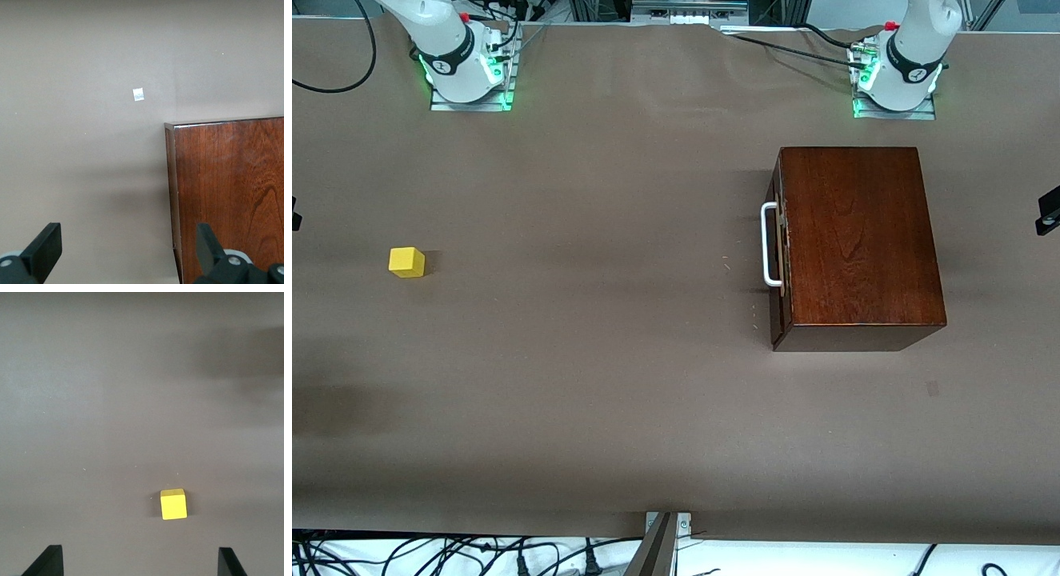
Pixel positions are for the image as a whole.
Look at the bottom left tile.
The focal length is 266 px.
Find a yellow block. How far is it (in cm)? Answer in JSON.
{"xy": [173, 504], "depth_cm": 52.8}
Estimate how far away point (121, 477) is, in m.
0.574
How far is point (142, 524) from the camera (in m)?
0.590
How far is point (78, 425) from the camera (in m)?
0.557
